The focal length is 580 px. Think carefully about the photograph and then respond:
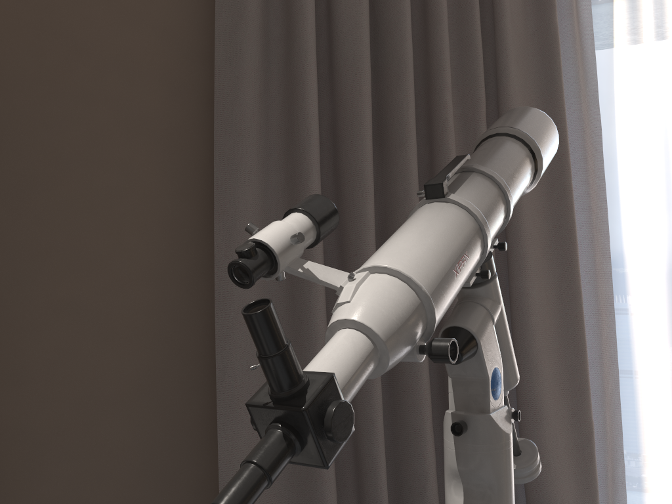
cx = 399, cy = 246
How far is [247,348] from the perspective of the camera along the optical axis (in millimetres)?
1233

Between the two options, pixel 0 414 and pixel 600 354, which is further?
pixel 600 354

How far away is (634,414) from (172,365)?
4.11 feet

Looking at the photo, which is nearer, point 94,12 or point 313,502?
point 313,502

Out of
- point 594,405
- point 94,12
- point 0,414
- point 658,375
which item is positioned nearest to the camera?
point 0,414

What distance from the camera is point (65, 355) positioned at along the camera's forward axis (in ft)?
3.97

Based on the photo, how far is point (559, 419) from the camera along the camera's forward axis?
1371 mm

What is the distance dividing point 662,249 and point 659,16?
74 centimetres

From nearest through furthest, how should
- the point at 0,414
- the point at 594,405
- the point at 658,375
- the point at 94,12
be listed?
1. the point at 0,414
2. the point at 94,12
3. the point at 594,405
4. the point at 658,375

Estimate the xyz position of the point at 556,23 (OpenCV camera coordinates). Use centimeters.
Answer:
(42, -59, 154)

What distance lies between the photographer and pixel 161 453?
4.13 ft

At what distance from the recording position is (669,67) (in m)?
1.81

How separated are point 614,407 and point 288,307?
904mm

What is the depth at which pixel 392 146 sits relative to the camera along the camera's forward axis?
1364 mm

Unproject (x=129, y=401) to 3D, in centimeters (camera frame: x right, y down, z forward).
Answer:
(-58, 34, 125)

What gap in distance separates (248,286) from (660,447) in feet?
5.03

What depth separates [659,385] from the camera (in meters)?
1.66

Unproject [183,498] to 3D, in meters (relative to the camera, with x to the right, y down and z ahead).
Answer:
(-0.47, 0.55, 1.27)

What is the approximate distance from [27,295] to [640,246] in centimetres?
157

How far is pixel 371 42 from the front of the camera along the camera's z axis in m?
1.45

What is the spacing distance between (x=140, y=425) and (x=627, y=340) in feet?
4.26

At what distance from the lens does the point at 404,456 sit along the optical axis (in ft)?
4.22

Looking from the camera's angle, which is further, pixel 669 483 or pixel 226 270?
pixel 669 483
